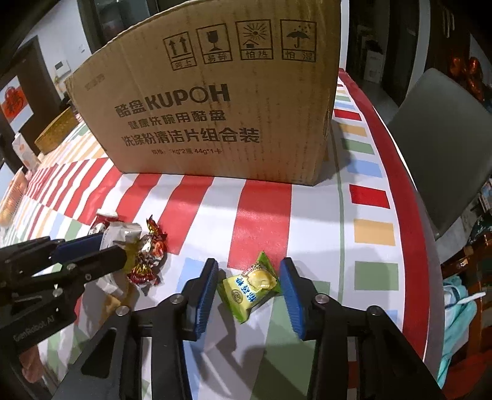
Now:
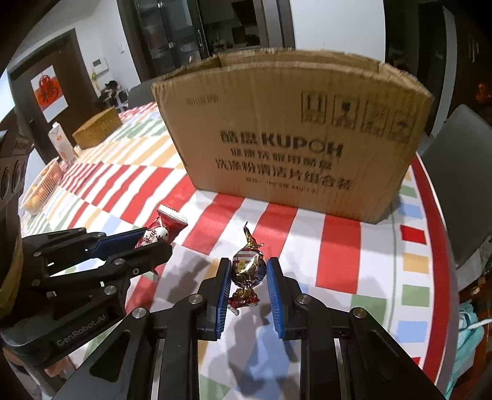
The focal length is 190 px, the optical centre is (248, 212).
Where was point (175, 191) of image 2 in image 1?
[106, 179]
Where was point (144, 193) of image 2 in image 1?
[83, 186]
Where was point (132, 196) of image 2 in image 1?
[74, 191]
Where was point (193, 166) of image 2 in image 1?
[111, 149]
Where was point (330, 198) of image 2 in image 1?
[241, 158]
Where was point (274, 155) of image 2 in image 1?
[163, 118]
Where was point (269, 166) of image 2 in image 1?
[164, 131]
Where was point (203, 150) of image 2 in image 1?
[110, 131]
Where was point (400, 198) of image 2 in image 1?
[350, 155]
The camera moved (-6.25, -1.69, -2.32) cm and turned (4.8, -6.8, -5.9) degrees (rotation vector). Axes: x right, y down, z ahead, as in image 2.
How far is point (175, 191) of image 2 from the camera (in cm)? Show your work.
Same point in image 1: (106, 179)
Lens distortion: too large to triangulate
Depth ≈ 25.4 cm
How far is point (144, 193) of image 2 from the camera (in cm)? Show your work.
Same point in image 1: (83, 186)
Lens distortion: too large to triangulate
Depth ≈ 26.4 cm
